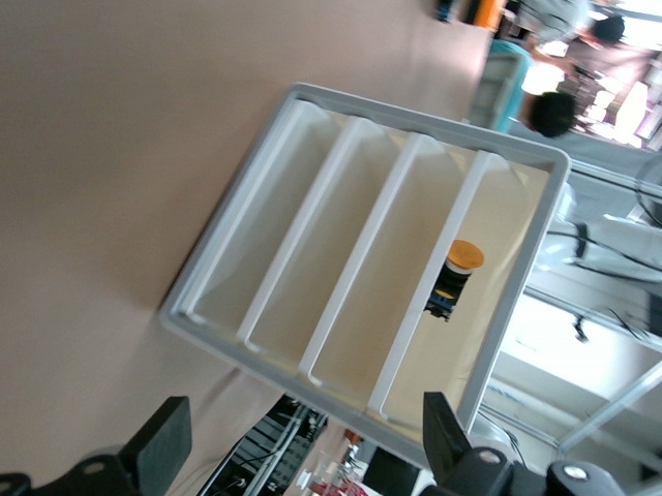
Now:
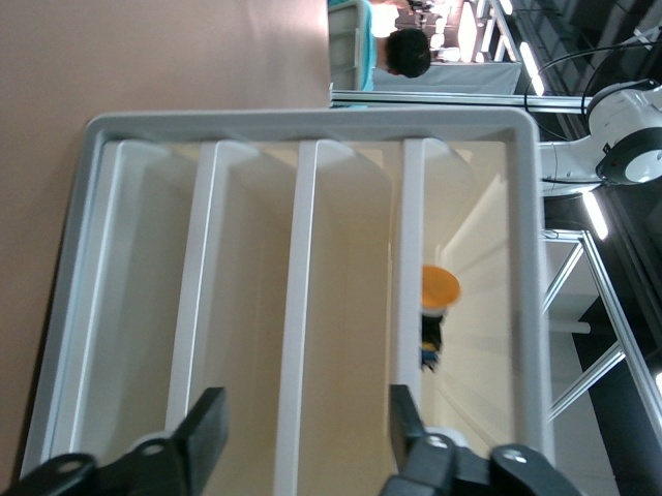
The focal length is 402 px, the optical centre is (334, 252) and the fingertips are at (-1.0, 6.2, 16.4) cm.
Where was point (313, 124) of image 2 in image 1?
[424, 123]
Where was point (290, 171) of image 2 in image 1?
[397, 152]
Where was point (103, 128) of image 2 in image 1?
[296, 90]
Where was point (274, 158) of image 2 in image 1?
[391, 141]
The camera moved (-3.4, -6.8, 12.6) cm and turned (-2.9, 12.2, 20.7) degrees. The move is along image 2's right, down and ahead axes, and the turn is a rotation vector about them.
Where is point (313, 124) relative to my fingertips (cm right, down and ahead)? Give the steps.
Match in image 1: (424, 123)
Lens distortion: small
With the camera's turn undone = (424, 123) rotated by (2.9, -12.2, -20.7) degrees = (285, 94)
Parallax in y = 94 - 124 = -30 px
Pixels from centre = 94 - 252 = -158 px
Depth = (focal length × move down - pixels from centre × move ahead) / parallax = (402 × (-6.8) - (-158) × 12.6) / (-30) = (-2733.6 - (-1990.8)) / (-30) = -742.8 / (-30) = 24.8 cm
Right of the camera = (x - centre x) × depth / focal length = (313 - 334) × 24.8 / 402 = -1.3 cm
Down from the camera = (y - centre y) × depth / focal length = (124 - 252) × 24.8 / 402 = -7.9 cm
From the fingertips = (right, down, depth) - fingertips = (-1.3, -7.9, 24.8) - (-1.0, 6.2, 16.4) = (-0.3, -14.1, 8.4) cm
Would the fingertips close on that exact spot? no
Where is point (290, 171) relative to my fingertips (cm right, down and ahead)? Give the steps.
Match in image 1: (397, 152)
Lens distortion: small
With the camera's turn undone = (397, 152) rotated by (2.9, -12.2, -20.7) degrees = (269, 130)
Parallax in y = 130 - 171 = -41 px
Pixels from centre = 130 - 252 = -122 px
Depth = (focal length × move down - pixels from centre × move ahead) / parallax = (402 × (-6.8) - (-122) × 12.6) / (-41) = (-2733.6 - (-1537.2)) / (-41) = -1196.4 / (-41) = 29.2 cm
Right of the camera = (x - centre x) × depth / focal length = (290 - 334) × 29.2 / 402 = -3.2 cm
Down from the camera = (y - centre y) × depth / focal length = (171 - 252) × 29.2 / 402 = -5.9 cm
From the fingertips = (right, down, depth) - fingertips = (-3.2, -5.9, 29.2) - (-1.0, 6.2, 16.4) = (-2.2, -12.1, 12.8) cm
Would the fingertips close on that exact spot? no
